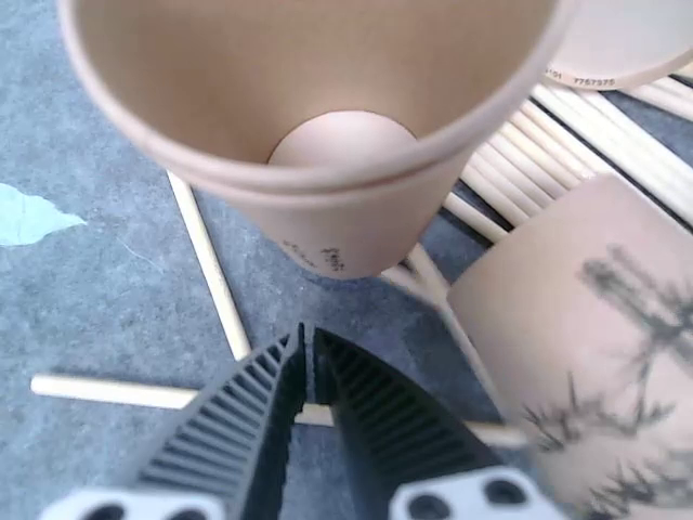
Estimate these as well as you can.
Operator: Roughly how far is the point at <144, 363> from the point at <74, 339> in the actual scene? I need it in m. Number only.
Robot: 0.026
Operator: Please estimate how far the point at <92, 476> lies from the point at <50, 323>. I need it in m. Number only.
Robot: 0.054
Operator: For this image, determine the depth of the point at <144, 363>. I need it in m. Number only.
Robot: 0.171
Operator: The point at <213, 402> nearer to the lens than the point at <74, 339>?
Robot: Yes.
